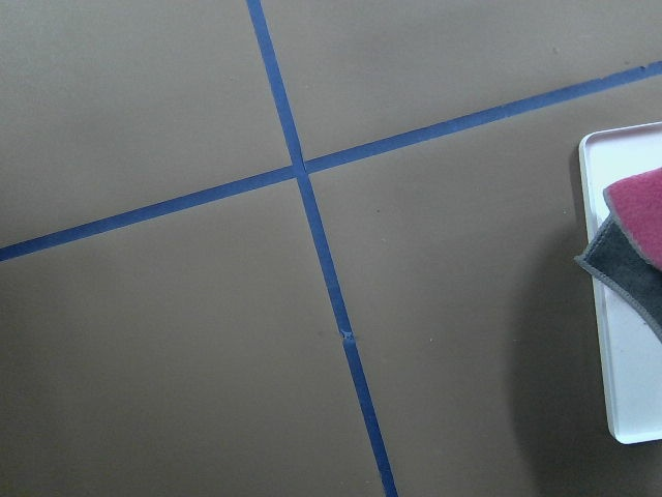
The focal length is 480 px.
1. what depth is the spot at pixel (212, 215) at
0.369 meters
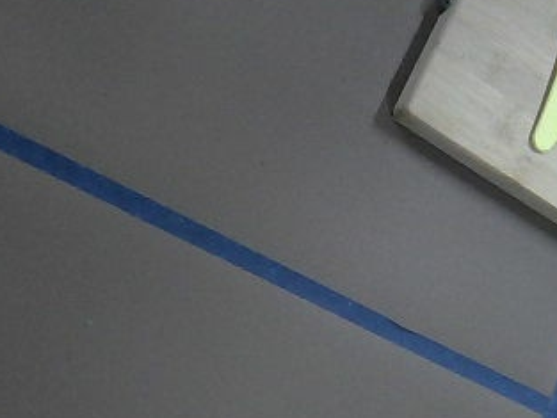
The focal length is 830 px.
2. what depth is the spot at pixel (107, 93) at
0.368 meters
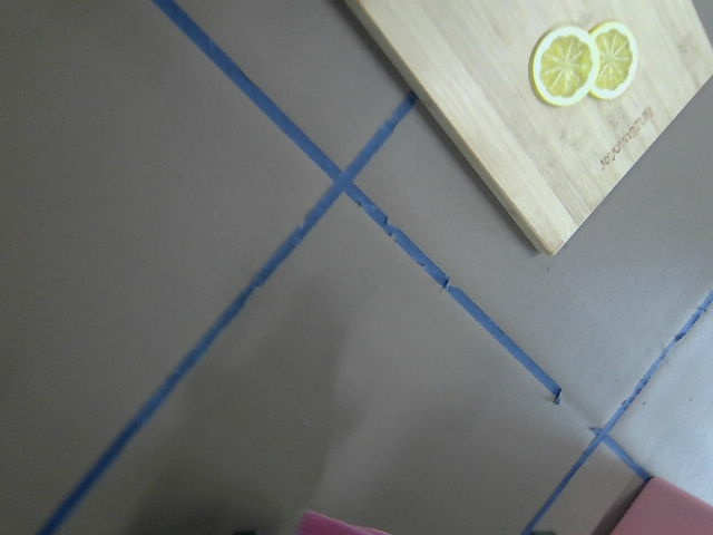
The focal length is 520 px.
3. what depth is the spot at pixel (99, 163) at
0.330 meters
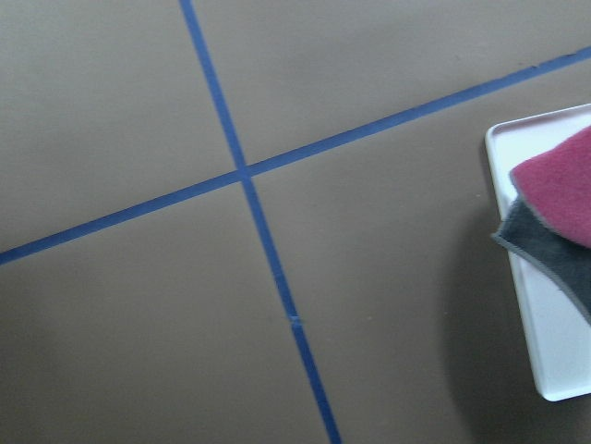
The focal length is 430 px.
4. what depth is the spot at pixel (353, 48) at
0.366 meters
